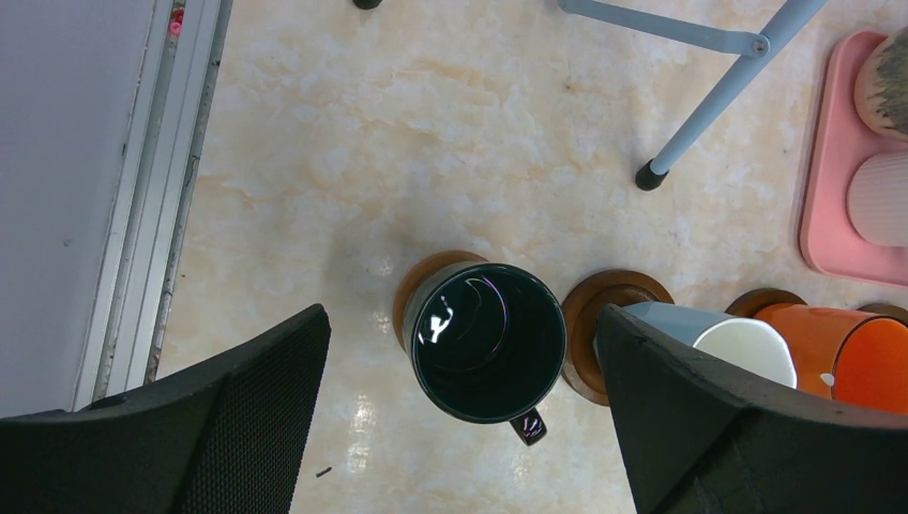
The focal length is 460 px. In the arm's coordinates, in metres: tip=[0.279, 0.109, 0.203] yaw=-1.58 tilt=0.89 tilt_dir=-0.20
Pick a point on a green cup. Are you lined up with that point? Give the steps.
Green cup: pixel (487, 343)
Going straight down, the gripper lands at: (416, 292)
Gap right in the picture ≈ 0.059 m
Gap up in the picture ≈ -0.041 m
Picture right, in the arm's axes = (cos(yaw), sin(yaw)) = (cos(-1.58), sin(-1.58)) = (-0.009, -1.000)
Picture up, in the arm's axes = (-sin(yaw), cos(yaw)) = (1.000, -0.009)
Move = gap right × picture right + gap up × picture up = 0.059 × (-0.009, -1.000) + (-0.041) × (1.000, -0.009) = (-0.042, -0.059) m
New position = tip + move = (0.279, 0.109) + (-0.042, -0.059) = (0.237, 0.050) m
Distance to move = √((-0.042)² + (-0.059)²) = 0.072 m
Lined up (within 0.02 m)? 0.072 ≥ 0.02, so no
